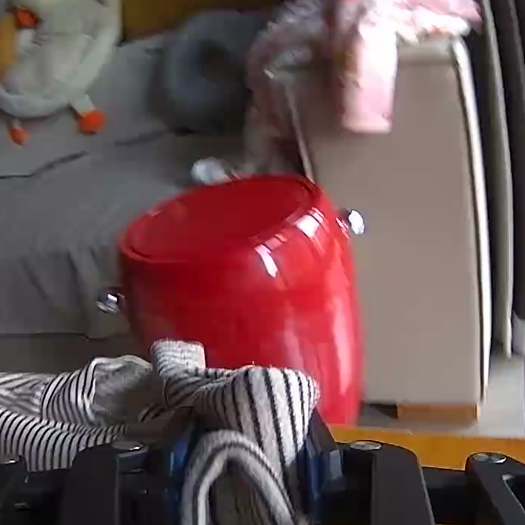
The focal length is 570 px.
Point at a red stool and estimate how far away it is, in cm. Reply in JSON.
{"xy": [242, 267], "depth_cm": 52.3}
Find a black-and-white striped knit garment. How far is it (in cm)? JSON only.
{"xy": [255, 421], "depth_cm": 11.6}
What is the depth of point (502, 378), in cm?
98.0
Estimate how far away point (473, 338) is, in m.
0.810
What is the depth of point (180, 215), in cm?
61.7
